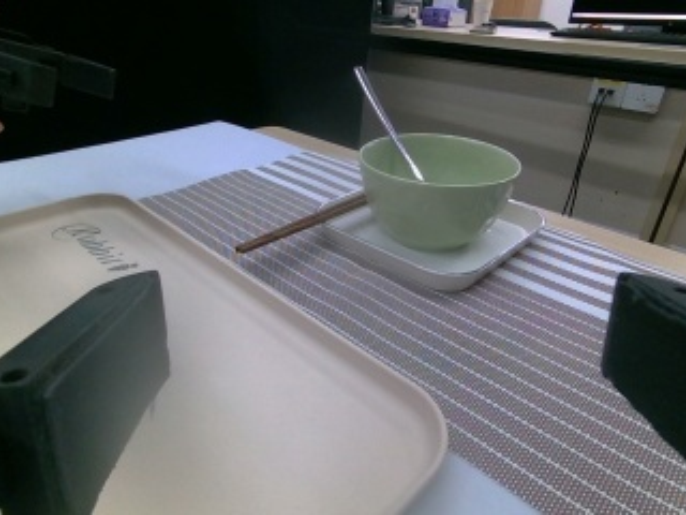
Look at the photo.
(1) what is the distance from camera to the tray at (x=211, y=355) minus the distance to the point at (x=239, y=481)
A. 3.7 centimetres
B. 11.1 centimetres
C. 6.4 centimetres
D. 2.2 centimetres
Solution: C.
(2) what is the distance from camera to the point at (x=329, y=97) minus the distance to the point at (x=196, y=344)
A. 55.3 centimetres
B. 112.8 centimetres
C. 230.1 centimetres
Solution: B.
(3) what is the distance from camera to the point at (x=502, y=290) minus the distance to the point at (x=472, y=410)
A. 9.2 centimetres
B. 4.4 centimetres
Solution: A.
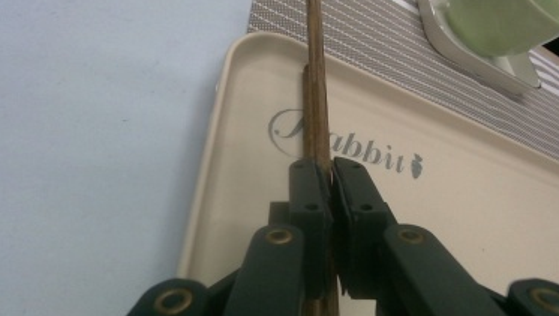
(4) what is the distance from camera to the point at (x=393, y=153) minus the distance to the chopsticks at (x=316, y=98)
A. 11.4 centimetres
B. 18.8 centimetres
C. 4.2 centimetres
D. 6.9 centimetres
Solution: D.
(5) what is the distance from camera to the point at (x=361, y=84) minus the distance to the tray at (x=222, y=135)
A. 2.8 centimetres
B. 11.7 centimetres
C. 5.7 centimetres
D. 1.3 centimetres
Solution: C.
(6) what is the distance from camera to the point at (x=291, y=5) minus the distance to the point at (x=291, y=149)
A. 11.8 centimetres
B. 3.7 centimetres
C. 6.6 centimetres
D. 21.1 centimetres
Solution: C.
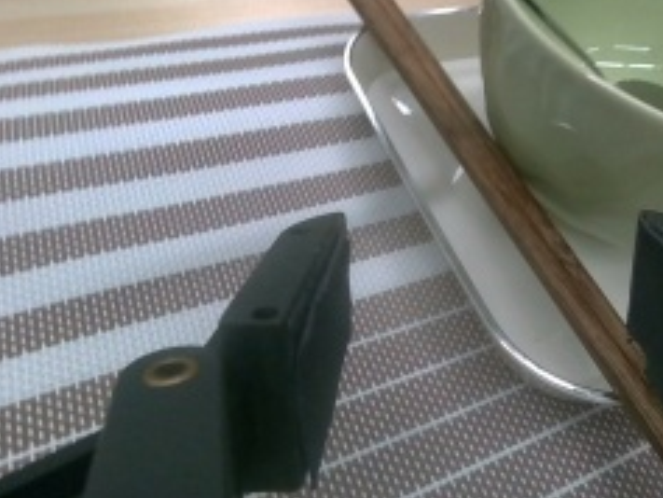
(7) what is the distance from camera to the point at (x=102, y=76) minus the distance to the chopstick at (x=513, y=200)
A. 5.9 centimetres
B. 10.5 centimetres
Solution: A.
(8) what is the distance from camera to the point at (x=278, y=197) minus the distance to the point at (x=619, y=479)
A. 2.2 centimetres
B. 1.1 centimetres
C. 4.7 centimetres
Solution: C.
